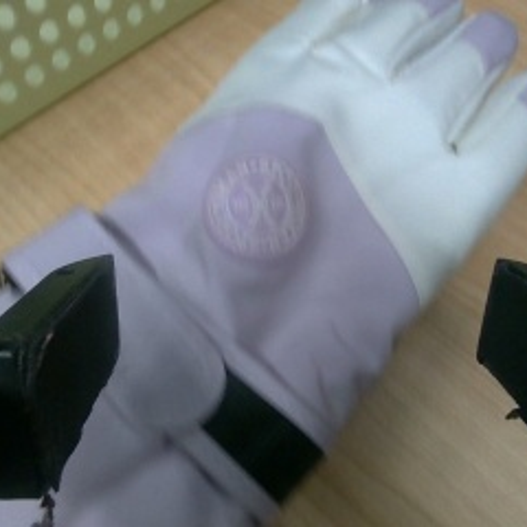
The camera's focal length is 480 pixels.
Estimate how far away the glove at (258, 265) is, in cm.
13.7
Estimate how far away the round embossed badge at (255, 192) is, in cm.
13.3
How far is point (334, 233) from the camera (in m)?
0.132
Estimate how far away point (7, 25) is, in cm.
19.7
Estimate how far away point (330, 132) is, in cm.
13.9
